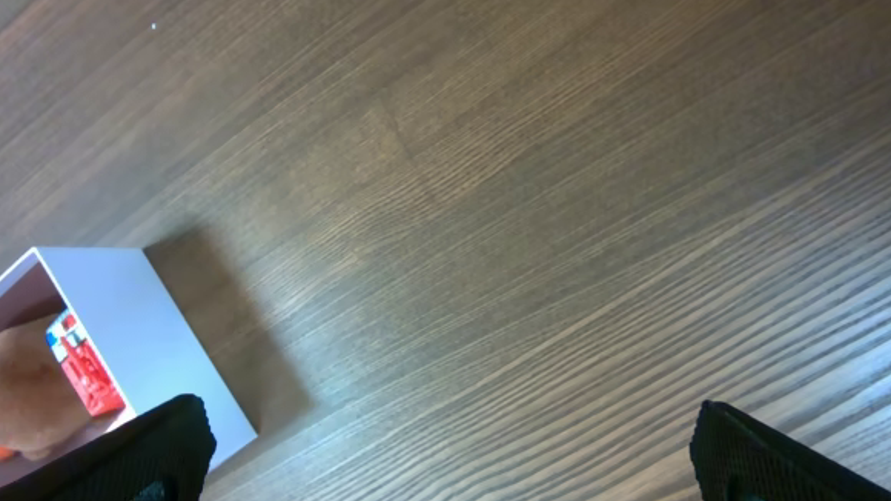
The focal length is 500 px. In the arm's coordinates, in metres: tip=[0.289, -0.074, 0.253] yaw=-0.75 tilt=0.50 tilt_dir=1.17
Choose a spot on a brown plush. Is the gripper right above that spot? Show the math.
Brown plush: pixel (26, 412)
Spot straight below the gripper: (520, 305)
Error right in the image ≈ -0.352 m
Error up in the image ≈ -0.082 m
Image right, in the arm's axes = (cos(yaw), sin(yaw)) = (cos(-0.75), sin(-0.75)) = (0.732, -0.682)
Image up, in the arm's axes = (-sin(yaw), cos(yaw)) = (0.682, 0.732)
Move = error right · image right + error up · image up = -0.352 · (0.732, -0.682) + (-0.082) · (0.682, 0.732) = (-0.314, 0.180) m
Goal = tip + move = (0.289, -0.074) + (-0.314, 0.180) = (-0.025, 0.106) m
Distance to move = √((-0.314)² + 0.180²) = 0.362 m
Lined up (within 0.02 m)? 0.362 ≥ 0.02, so no
